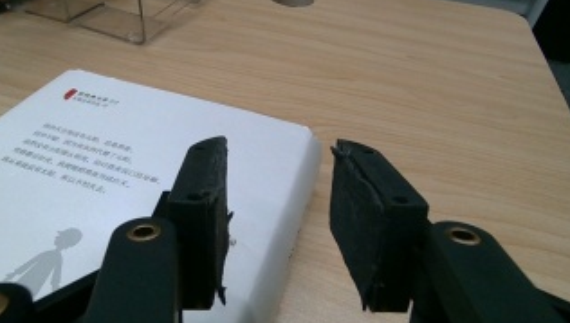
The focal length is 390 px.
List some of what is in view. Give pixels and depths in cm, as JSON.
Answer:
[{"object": "white book", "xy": [47, 195], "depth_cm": 14.6}]

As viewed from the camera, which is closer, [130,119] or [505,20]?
[130,119]

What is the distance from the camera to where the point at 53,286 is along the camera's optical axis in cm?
11.8

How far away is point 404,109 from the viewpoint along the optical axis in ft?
0.967

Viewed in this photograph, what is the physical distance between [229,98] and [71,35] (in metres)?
0.168

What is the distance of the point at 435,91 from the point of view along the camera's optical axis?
0.319 m

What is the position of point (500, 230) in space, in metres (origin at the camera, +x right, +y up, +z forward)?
(0.113, -0.036, 0.217)

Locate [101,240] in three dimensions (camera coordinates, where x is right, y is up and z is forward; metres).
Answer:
(-0.066, -0.028, 0.135)

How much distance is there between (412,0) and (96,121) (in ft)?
1.344

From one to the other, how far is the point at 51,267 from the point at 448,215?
19.2 centimetres

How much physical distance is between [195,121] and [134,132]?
1.18 inches

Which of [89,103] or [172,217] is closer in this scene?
[172,217]

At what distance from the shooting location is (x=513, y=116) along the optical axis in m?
0.302

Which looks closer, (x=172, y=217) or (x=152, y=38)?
(x=172, y=217)

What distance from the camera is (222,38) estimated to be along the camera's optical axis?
34.9 centimetres

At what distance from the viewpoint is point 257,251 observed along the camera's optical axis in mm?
142

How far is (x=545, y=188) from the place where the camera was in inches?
9.70

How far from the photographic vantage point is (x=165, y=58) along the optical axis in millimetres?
311
